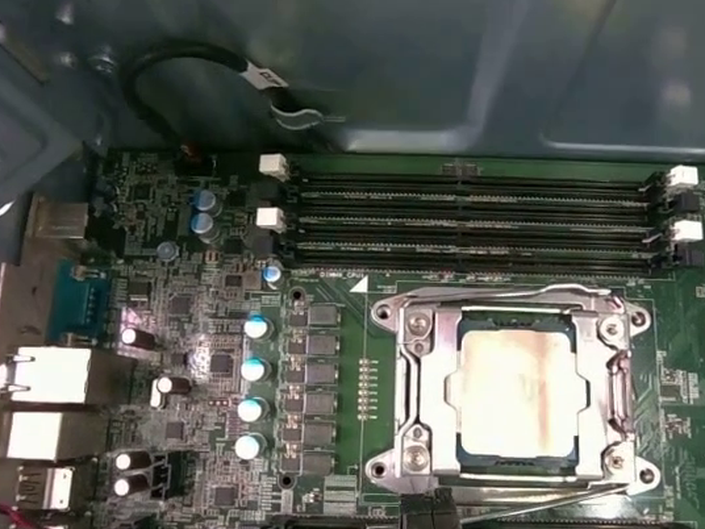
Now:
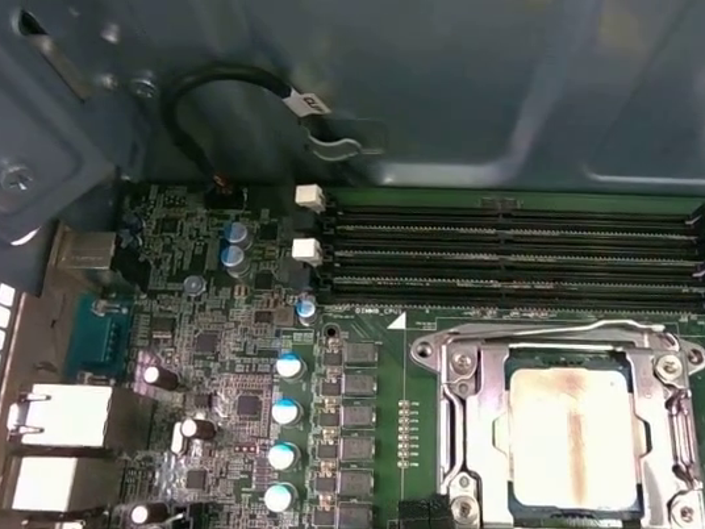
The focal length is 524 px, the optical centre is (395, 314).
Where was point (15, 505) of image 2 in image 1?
[9, 454]
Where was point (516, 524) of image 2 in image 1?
[462, 470]
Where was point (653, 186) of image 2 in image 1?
[609, 153]
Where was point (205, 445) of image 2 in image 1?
[182, 399]
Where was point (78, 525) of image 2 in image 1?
[68, 471]
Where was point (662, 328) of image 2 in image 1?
[608, 292]
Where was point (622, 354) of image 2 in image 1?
[569, 317]
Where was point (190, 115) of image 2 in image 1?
[152, 88]
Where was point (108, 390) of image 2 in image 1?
[87, 352]
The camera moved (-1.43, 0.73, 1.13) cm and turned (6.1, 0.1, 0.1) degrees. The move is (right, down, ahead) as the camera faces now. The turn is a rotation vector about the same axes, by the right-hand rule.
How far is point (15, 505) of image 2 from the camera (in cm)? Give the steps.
In image 1: (9, 454)
Lens distortion: small
Without the rotation = (9, 454) rotated by (-6.1, -0.1, -0.1) degrees = (-6, 517)
Shift in x = -6 - 15 = -21 px
Pixels from centre = -6 - 395 = -401 px
Depth = (focal length * move right - pixels from centre * move ahead) / shift = (524 * (-1.43) - (-401) * 1.13) / (-21) = (-749.32 - (-453.13)) / (-21) = -296.19 / (-21) = 14.1 cm
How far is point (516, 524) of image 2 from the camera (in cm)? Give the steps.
In image 1: (462, 470)
Lens distortion: small
Without the rotation = (462, 470) rotated by (-6.1, -0.1, -0.1) degrees = (464, 533)
Shift in x = 464 - 516 = -52 px
Pixels from centre = 464 - 395 = 69 px
Depth = (focal length * move right - pixels from centre * move ahead) / shift = (524 * (-1.43) - 69 * 1.13) / (-52) = (-749.32 - 77.97) / (-52) = -827.29 / (-52) = 15.9 cm
